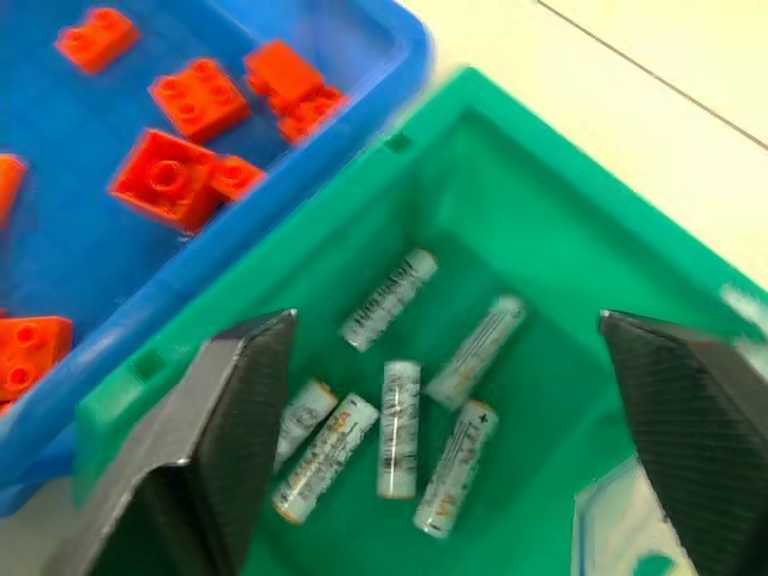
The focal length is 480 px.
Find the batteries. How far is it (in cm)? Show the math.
Pixel: (399, 425)
Edges: (395, 499), (402, 360)
Size in pixels = √((402 − 395)² + (499 − 360)²) = 139 px
Actual size ≈ 5.2 cm
Distance from the camera = focal length × actual size ÷ size in pixels = 480 × 5.2 ÷ 139 = 18.0 cm
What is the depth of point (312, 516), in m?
0.183
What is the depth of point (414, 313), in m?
0.203
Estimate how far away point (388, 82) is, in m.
0.166
